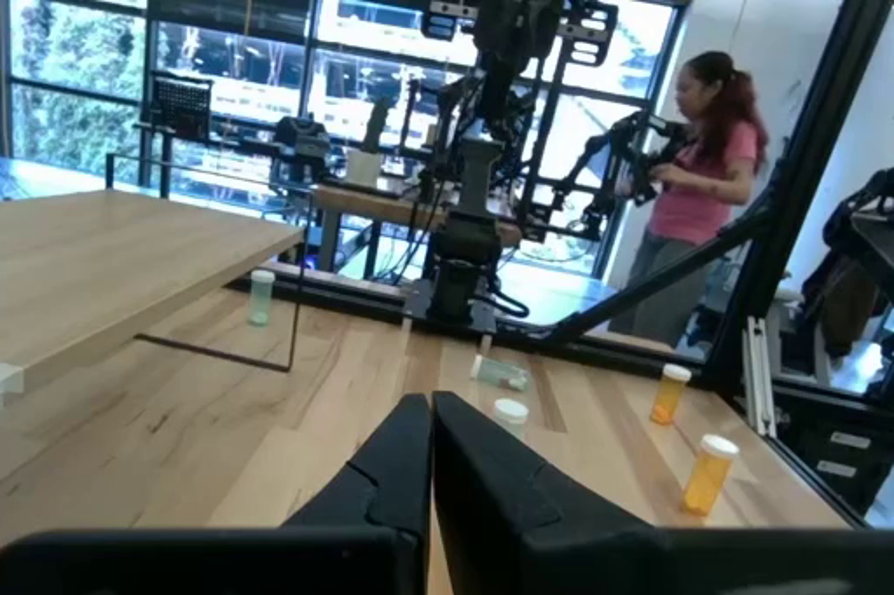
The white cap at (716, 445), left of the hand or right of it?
right
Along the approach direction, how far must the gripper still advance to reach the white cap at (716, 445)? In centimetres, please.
28.8 centimetres
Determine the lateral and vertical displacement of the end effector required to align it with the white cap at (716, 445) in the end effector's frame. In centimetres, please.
right 25.8 centimetres and down 19.0 centimetres
